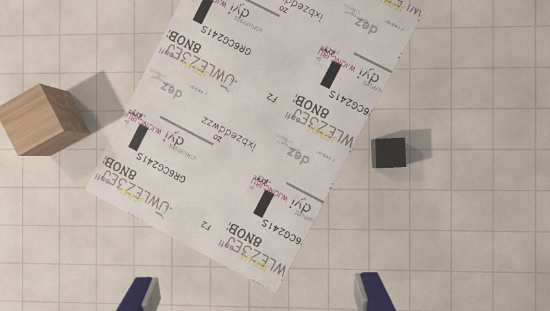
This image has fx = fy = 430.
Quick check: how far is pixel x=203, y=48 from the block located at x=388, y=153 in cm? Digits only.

19.8

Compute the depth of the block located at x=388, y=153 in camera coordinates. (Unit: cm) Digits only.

37.0

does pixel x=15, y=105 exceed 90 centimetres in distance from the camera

no

